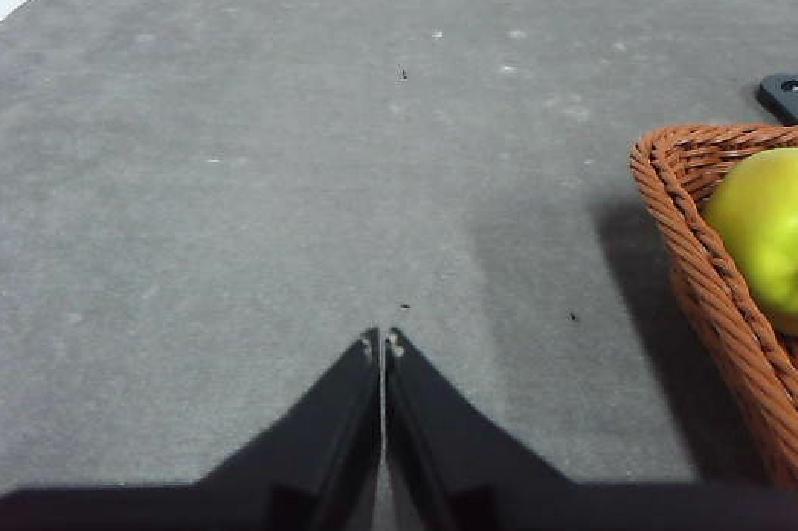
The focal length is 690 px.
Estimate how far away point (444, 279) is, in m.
0.321
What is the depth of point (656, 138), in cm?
30.4
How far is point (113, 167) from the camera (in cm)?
40.1
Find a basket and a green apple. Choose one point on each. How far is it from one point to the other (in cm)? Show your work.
Basket: pixel (792, 385), depth ≈ 18.9 cm
Green apple: pixel (783, 211), depth ≈ 23.8 cm
Difference in the image plane ≈ 5.4 cm
Depth difference = 23.8 - 18.9 = 4.9 cm
Straight-line distance = sqrt(difference in the image plane^2 + depth difference^2) = sqrt(5.4^2 + 4.9^2) = 7.3 cm
